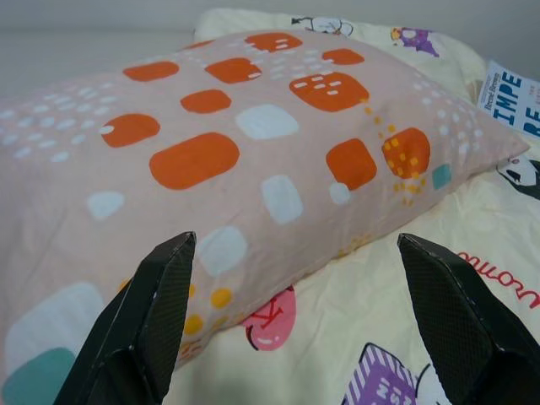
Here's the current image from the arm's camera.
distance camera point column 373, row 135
0.370 meters

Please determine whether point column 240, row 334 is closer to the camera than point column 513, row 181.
yes

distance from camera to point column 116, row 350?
0.063 meters

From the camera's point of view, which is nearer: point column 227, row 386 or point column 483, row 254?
point column 227, row 386

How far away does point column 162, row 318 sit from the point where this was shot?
0.078 meters

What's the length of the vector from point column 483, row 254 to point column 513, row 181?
0.158 meters

